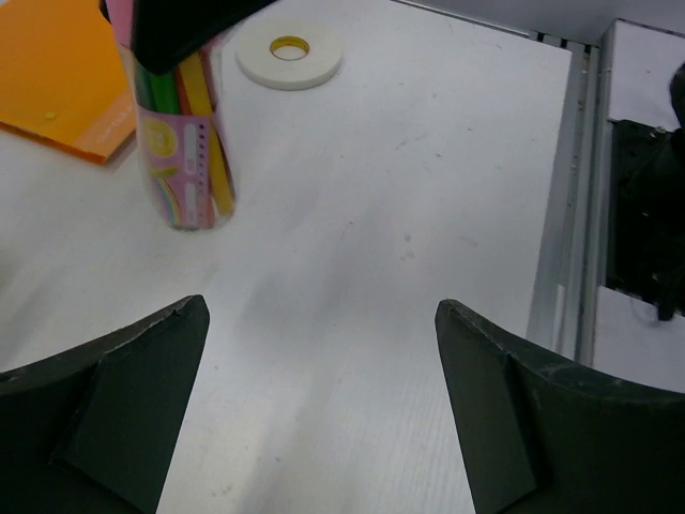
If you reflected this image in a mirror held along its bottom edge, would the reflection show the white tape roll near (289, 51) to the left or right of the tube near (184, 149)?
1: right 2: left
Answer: 1
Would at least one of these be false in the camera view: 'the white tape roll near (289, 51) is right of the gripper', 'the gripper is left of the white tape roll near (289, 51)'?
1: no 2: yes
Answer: 2
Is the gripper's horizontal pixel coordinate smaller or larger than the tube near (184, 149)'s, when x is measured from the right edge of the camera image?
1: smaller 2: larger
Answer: 1
